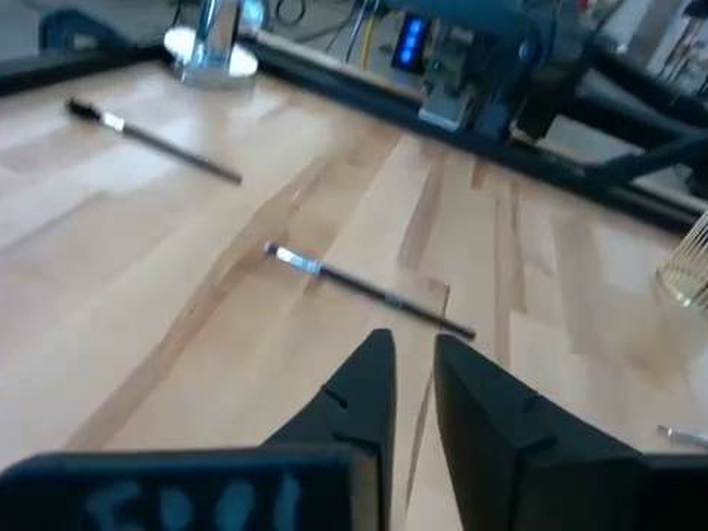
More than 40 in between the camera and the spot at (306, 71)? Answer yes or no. no
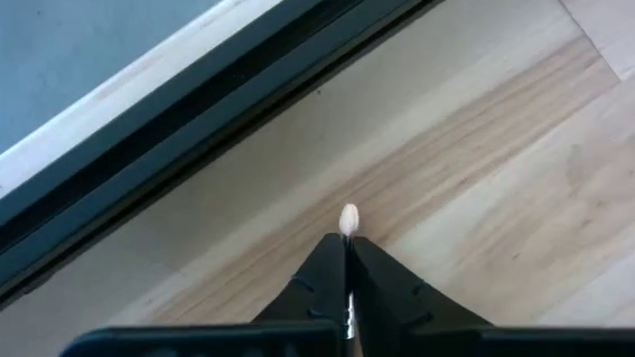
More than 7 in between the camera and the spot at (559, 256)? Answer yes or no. no
